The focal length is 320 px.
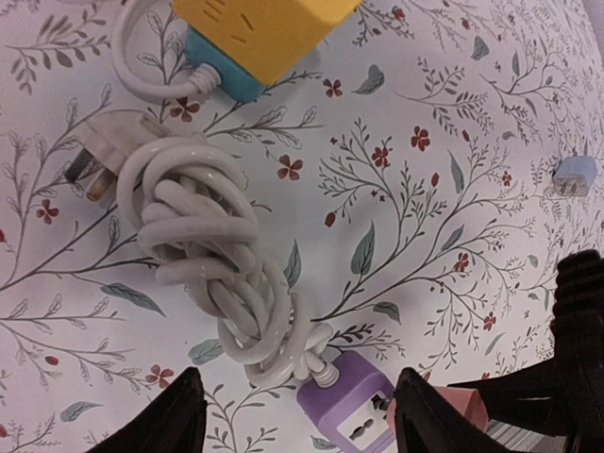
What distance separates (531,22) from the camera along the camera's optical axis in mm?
256

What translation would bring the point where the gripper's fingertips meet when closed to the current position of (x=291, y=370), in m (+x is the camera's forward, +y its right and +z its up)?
(0.040, -0.004, -0.013)

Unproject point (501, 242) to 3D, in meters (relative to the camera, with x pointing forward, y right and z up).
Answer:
(0.234, 0.170, -0.017)

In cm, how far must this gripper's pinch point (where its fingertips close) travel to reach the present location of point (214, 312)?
4.7

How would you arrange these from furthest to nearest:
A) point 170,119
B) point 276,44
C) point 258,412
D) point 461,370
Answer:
point 461,370 > point 258,412 > point 170,119 > point 276,44

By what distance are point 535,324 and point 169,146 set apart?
368mm

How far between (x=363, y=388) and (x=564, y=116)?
37.6 centimetres

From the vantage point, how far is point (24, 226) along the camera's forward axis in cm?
12.1

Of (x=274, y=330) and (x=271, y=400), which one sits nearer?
(x=274, y=330)

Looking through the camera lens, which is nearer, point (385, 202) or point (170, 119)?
point (170, 119)

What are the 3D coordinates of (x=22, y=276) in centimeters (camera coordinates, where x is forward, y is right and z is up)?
(12.1, -14.2, -2.8)

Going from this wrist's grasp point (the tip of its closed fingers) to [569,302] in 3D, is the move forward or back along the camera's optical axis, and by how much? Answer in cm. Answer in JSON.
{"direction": "back", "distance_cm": 3.9}

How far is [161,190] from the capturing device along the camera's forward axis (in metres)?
0.104

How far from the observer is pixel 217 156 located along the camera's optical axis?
0.113 metres

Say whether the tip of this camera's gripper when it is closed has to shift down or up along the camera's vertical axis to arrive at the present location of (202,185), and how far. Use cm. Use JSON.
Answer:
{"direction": "up", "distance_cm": 6.6}

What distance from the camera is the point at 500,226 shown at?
232mm

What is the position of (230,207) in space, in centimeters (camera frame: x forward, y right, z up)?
(11.9, -2.6, 0.5)

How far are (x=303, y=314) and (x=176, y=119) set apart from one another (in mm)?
112

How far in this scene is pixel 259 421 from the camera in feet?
0.553

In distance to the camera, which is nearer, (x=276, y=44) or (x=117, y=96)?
(x=276, y=44)

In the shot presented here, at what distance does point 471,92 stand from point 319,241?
17.2 cm

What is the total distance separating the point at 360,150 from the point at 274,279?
94 millimetres

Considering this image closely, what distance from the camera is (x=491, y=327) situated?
0.780 ft

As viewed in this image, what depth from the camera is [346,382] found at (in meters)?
0.162

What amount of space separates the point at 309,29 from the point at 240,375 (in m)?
0.167

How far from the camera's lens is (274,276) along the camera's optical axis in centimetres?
13.2

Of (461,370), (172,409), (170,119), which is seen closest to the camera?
(172,409)
